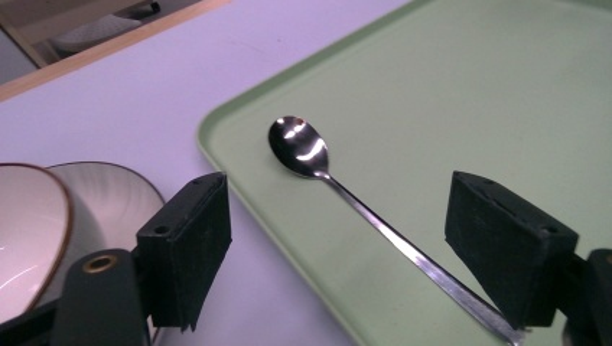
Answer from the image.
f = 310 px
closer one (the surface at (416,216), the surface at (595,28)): surface at (416,216)
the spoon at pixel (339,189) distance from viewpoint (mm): 203
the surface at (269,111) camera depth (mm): 260
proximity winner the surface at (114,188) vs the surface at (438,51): surface at (114,188)
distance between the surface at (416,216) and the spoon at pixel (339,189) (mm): 49
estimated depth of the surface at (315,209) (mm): 196
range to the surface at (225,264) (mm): 182
